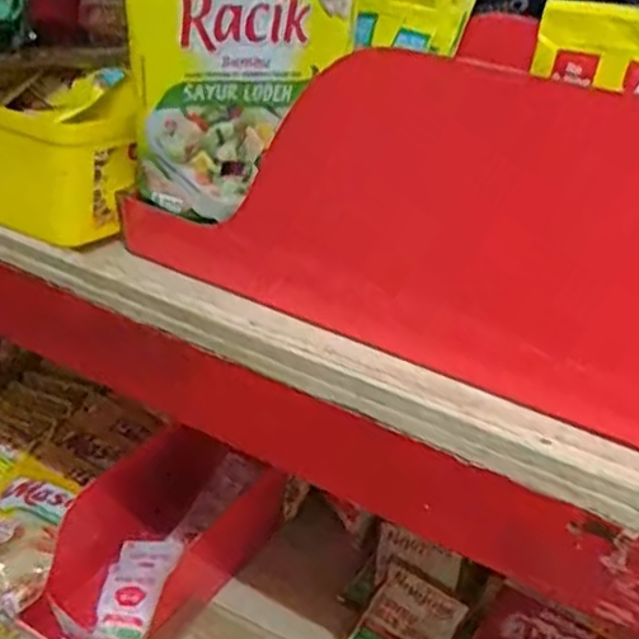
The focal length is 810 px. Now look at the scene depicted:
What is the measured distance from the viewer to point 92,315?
0.415 meters

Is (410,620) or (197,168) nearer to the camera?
(197,168)

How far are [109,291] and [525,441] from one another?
0.203 meters

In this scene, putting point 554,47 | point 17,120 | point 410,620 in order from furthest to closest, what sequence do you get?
point 410,620
point 17,120
point 554,47

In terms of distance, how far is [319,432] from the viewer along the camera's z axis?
367 millimetres

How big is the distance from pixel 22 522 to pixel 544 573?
553mm

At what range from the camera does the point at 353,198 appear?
363 millimetres

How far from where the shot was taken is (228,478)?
777 mm

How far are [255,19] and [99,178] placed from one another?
0.363 ft

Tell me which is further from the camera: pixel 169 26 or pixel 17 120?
pixel 17 120

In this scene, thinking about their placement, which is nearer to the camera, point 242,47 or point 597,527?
point 597,527

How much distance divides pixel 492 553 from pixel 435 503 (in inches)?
1.21

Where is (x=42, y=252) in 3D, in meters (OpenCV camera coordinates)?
(-0.139, -0.034, 0.405)

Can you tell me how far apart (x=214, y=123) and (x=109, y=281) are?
8.8 centimetres

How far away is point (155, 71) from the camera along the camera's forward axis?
1.196 ft

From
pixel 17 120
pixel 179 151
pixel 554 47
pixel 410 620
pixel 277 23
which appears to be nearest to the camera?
pixel 554 47

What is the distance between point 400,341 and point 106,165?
170mm

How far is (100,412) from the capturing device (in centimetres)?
83.8

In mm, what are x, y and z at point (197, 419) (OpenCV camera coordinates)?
(-60, 50, 395)

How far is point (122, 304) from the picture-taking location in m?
0.383

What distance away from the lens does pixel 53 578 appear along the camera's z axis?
26.92 inches

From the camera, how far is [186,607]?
67.1 centimetres

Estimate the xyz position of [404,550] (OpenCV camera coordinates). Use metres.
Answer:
(0.078, 0.213, 0.735)
